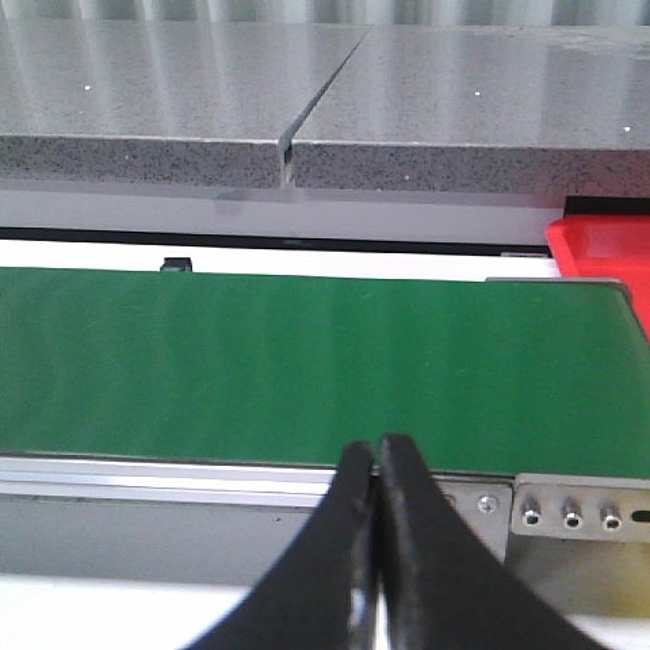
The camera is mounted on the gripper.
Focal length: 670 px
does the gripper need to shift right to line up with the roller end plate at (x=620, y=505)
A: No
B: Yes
B: Yes
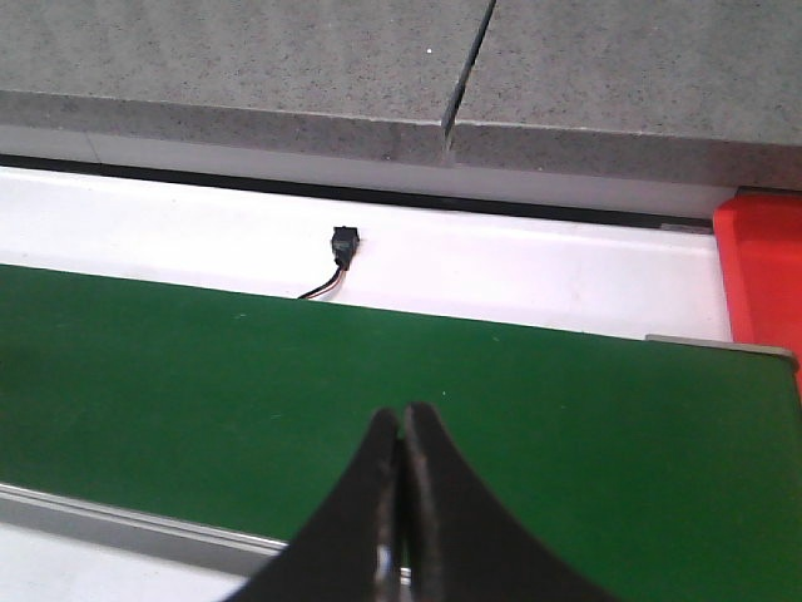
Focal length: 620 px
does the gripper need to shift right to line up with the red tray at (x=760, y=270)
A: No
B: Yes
B: Yes
